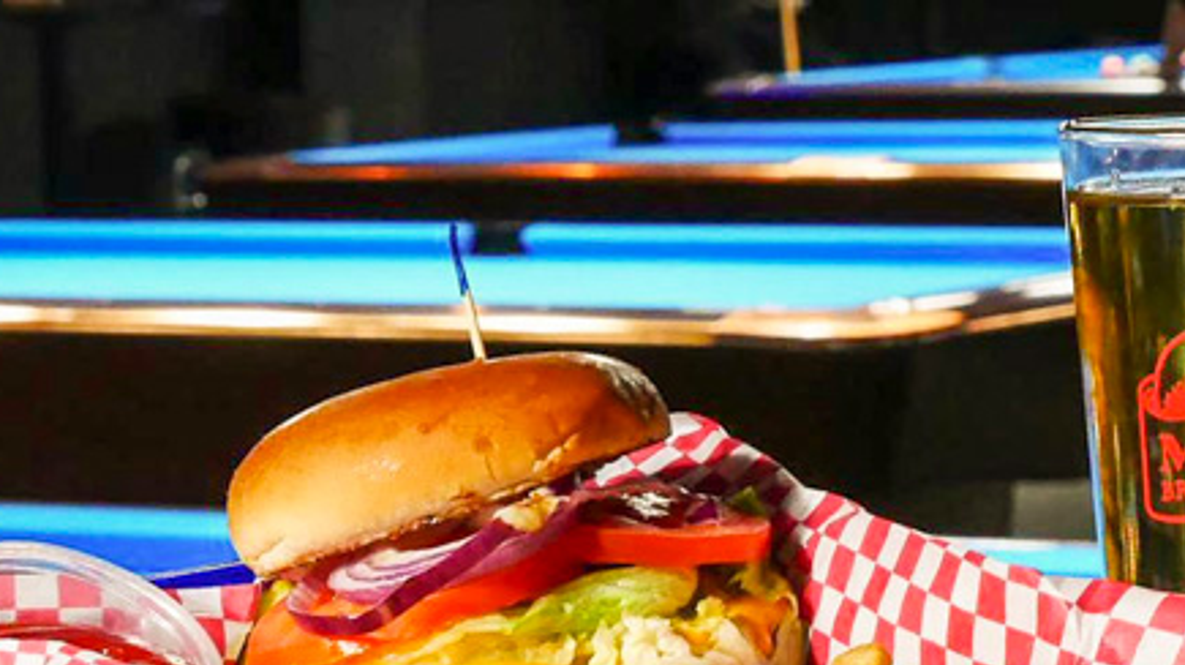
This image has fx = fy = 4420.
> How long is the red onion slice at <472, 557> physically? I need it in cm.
Estimated 10 centimeters.
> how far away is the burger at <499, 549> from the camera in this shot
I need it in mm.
The camera is 951 millimeters from the burger at <499, 549>.
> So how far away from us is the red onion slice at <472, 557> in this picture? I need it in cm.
95 centimeters, roughly.
